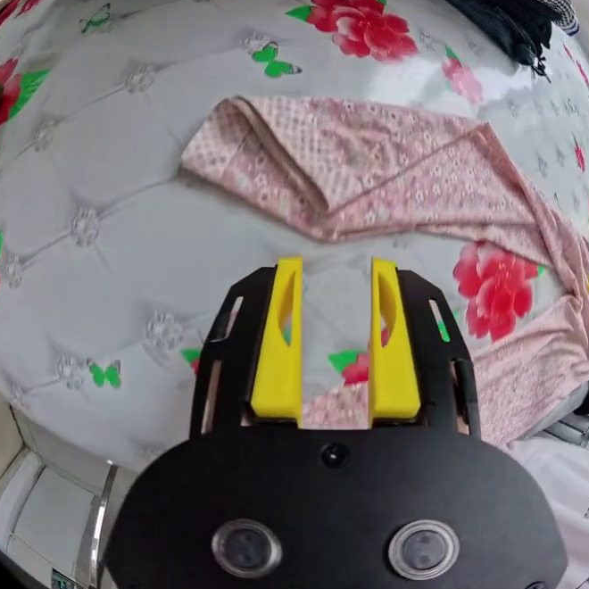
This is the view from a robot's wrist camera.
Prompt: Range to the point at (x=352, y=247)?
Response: 22.4 centimetres.

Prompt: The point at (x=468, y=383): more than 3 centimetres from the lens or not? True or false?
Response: True.

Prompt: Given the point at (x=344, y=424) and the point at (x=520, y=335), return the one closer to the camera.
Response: The point at (x=344, y=424).

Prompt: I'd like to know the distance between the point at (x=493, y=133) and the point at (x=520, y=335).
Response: 31.6 centimetres.

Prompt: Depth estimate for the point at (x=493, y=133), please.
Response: 22.0 centimetres.

